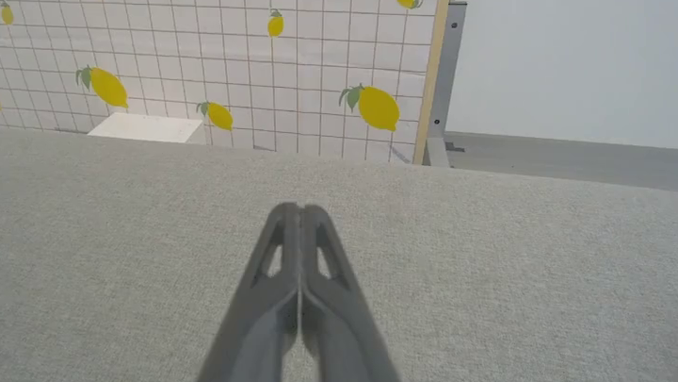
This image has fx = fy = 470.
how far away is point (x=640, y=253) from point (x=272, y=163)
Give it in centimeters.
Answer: about 29.4 centimeters
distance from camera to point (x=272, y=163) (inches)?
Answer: about 17.1 inches
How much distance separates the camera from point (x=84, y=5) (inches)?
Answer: about 34.2 inches
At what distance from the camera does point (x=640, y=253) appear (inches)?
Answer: about 13.9 inches
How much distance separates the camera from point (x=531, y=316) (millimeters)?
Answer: about 290 millimeters
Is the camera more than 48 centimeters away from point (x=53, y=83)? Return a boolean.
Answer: true
